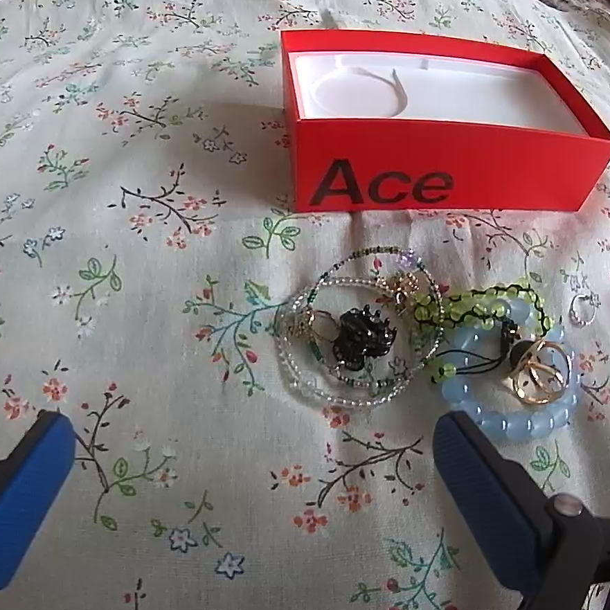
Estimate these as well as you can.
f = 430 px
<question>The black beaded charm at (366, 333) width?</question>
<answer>Around 25mm across.</answer>
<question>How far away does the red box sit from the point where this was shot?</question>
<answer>Roughly 159mm.</answer>
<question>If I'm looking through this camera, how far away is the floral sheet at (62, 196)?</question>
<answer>212mm.</answer>
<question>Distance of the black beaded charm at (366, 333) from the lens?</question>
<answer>162mm or so.</answer>
